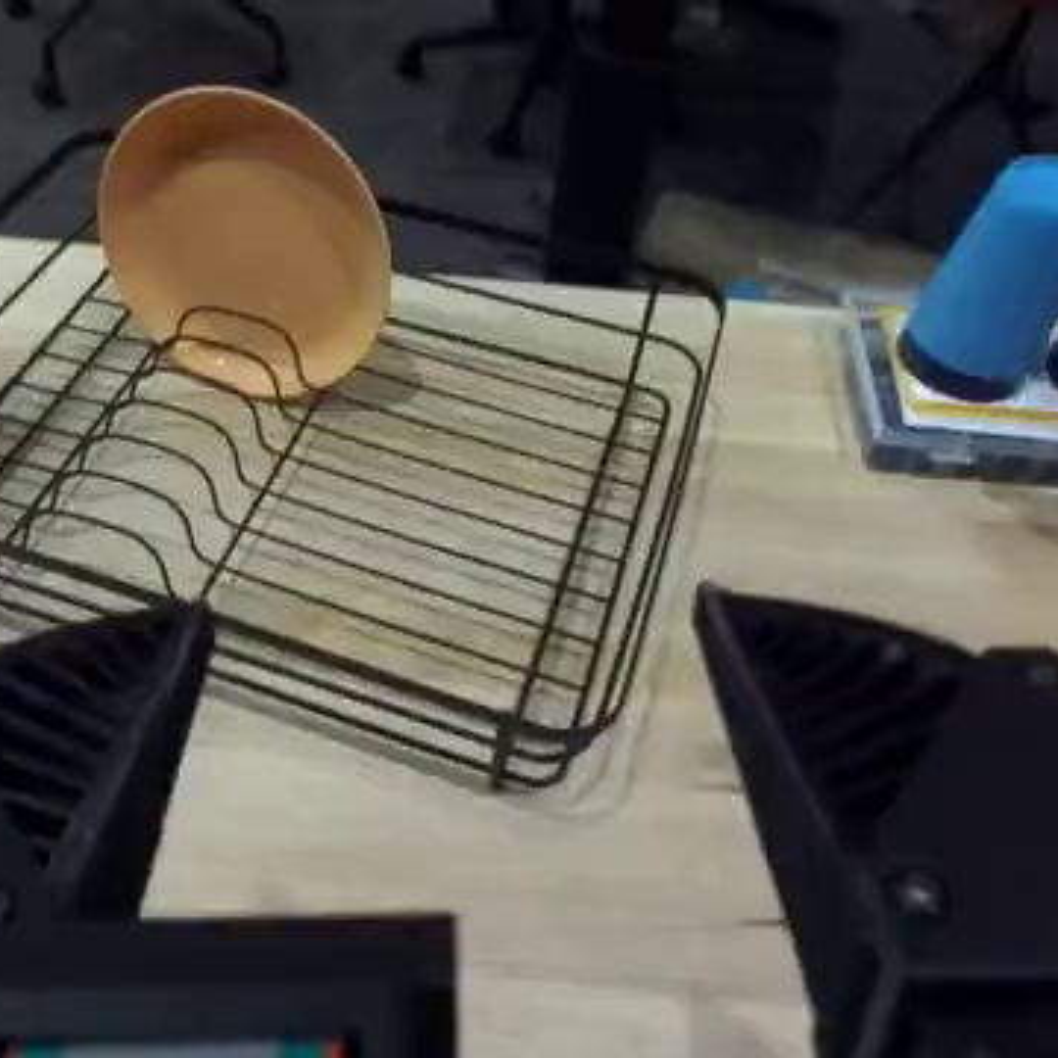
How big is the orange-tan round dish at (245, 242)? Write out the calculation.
True size: about 17.1 cm
Edge pixels: (243, 89), (243, 395)
Apparent size = 395 - 89 = 306 px
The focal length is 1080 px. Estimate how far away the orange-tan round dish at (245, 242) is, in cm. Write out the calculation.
Distance = focal length * true size / apparent size = 1080 * 17.1 / 306 = 60.4 cm
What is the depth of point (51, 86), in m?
2.37
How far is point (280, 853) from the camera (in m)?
0.47
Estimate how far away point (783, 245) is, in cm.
210.5
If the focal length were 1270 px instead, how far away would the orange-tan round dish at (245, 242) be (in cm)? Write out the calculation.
Distance = focal length * true size / apparent size = 1270 * 17.1 / 306 = 71.0 cm
